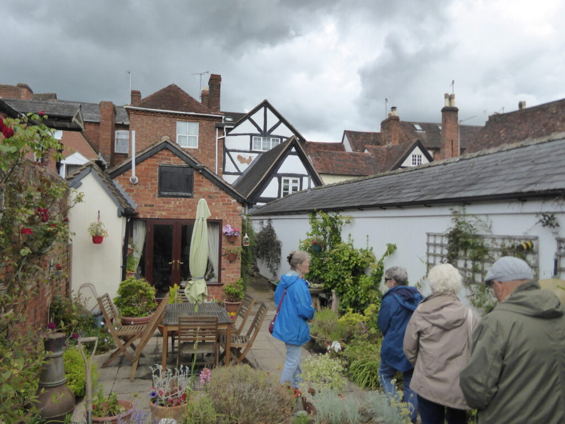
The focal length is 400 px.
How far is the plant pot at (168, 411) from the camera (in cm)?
400.8
